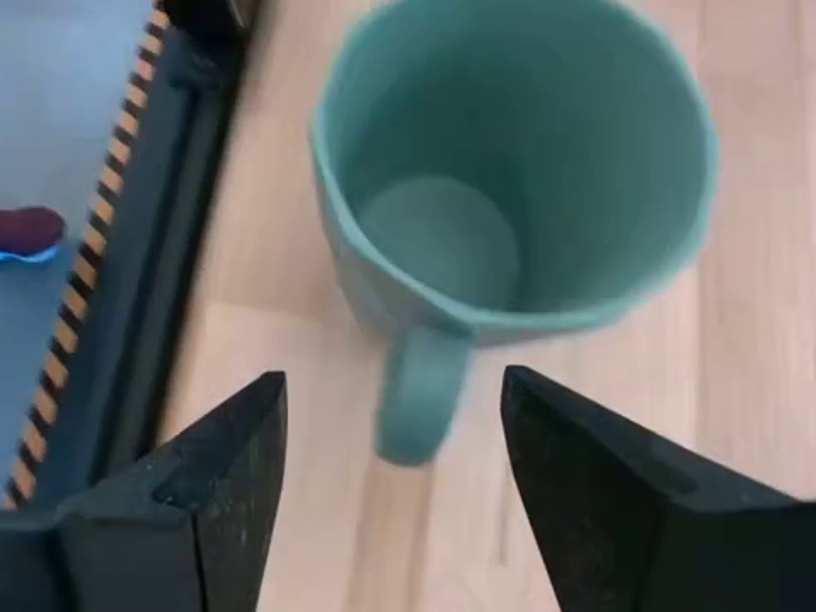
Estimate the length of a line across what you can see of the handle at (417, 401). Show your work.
True size ≈ 3.2 cm
Endpoints: (400, 464), (437, 331)
Size in the image = sqrt((437 - 400)^2 + (464 - 331)^2) = 138 px
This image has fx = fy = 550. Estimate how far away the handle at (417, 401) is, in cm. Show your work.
Depth = focal length * true size / size in the image = 550 * 3.2 / 138 = 12.8 cm
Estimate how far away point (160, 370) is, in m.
0.202
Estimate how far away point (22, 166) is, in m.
1.129
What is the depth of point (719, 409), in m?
0.203
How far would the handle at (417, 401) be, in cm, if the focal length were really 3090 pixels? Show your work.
Depth = focal length * true size / size in the image = 3090 * 3.2 / 138 = 71.7 cm
